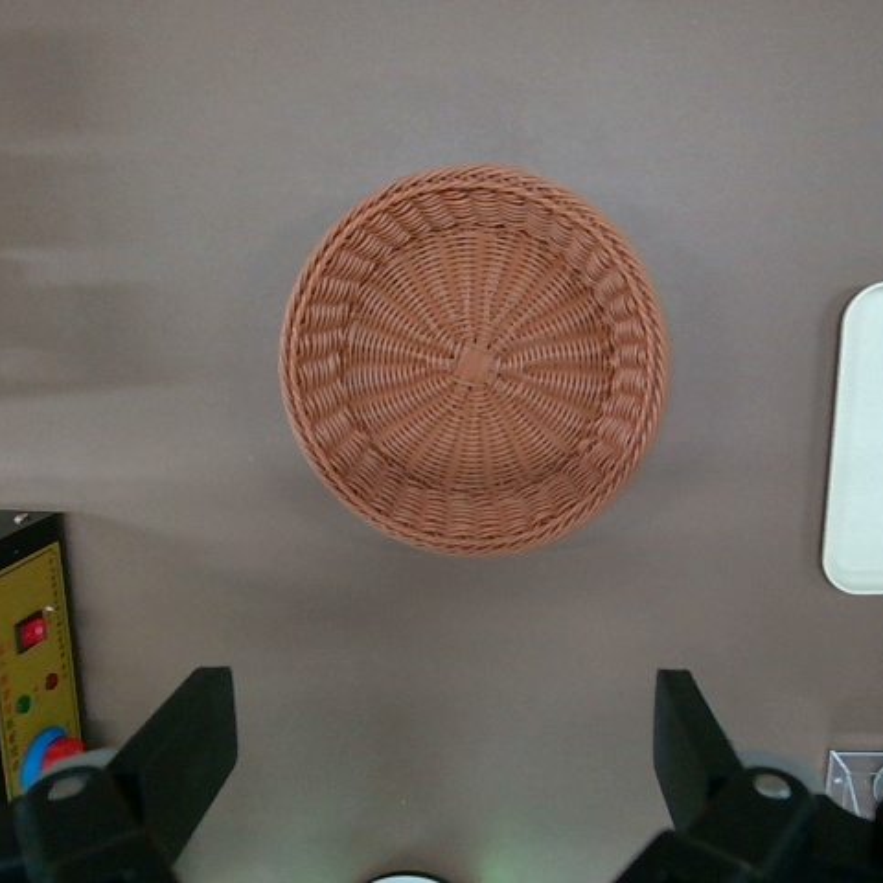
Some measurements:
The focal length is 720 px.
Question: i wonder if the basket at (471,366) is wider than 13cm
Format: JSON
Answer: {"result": true}

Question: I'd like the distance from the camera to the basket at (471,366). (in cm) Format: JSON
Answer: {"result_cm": 57.6}

